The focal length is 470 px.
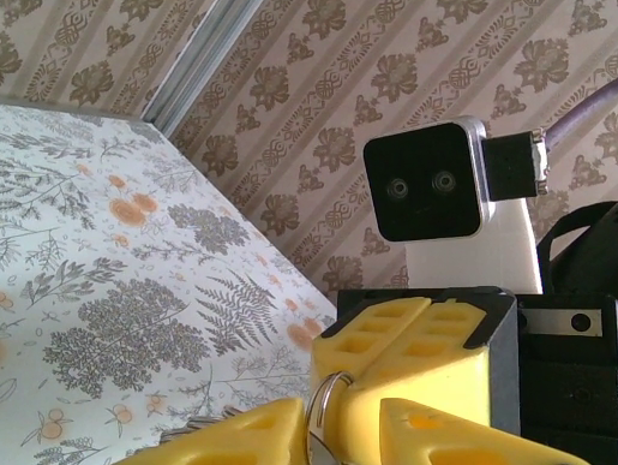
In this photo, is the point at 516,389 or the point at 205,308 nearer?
the point at 516,389

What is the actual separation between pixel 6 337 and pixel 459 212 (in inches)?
11.91

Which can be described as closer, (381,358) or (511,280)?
(381,358)

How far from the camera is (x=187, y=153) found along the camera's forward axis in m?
0.807

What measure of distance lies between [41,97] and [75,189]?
0.199m

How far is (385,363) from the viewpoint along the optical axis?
0.111 m

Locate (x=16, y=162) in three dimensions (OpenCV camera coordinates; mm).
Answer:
(-277, -66, 457)

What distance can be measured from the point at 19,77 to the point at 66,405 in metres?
0.429

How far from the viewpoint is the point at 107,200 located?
0.509 meters

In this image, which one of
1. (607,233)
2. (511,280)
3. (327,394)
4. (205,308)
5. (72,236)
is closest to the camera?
(327,394)

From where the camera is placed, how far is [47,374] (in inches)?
12.30

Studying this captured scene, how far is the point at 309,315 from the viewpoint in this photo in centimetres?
60.7

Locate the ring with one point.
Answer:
[312, 405]

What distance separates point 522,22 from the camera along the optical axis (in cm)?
60.2

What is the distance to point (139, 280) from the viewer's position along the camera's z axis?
1.457ft

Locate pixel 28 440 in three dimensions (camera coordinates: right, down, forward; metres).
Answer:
(-0.162, 0.120, 0.273)

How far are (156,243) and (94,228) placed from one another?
0.067 meters

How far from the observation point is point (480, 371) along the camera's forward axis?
0.106m
